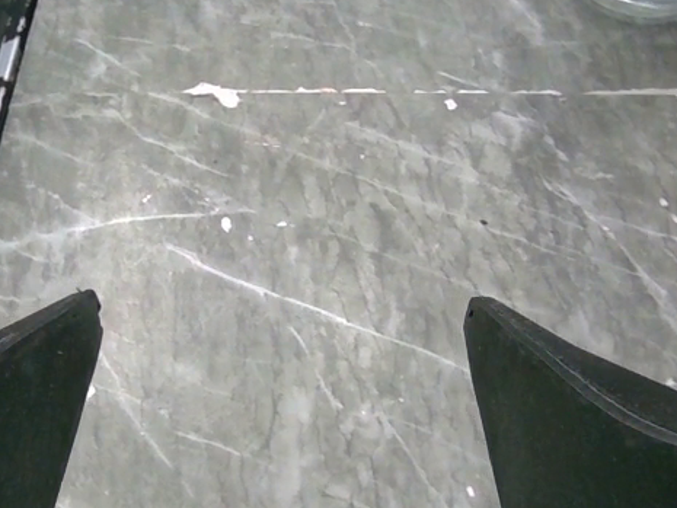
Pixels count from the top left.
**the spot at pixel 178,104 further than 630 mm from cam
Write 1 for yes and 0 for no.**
0

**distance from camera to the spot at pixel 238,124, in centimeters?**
Roughly 35.0 cm from the viewpoint.

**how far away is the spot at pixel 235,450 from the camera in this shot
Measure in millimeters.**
Looks like 285 mm.

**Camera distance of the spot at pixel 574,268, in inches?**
Looks like 12.6 in.

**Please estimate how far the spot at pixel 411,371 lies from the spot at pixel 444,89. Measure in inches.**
It comes to 6.4 in.

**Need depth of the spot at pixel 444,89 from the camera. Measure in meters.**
It's about 0.360 m away.

